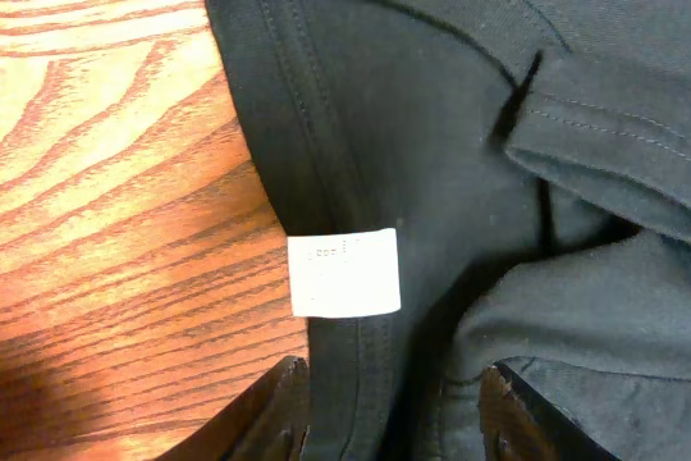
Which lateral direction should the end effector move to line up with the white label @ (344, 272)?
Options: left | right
left

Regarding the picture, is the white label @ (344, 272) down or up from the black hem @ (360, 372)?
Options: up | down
up

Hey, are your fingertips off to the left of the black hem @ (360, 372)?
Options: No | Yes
No

